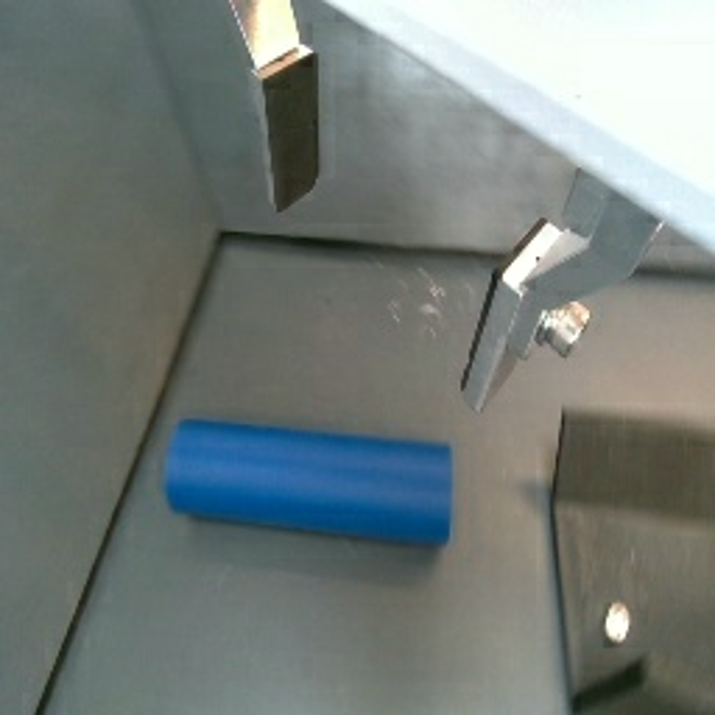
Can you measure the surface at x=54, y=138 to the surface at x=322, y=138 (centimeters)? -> 18.1 cm
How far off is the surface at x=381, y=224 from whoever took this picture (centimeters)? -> 34.1 cm
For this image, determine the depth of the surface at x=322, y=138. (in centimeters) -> 34.0 cm
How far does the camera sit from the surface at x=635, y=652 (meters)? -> 0.205 m
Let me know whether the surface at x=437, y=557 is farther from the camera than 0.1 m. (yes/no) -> Yes
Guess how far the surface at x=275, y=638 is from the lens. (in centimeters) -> 22.4 cm
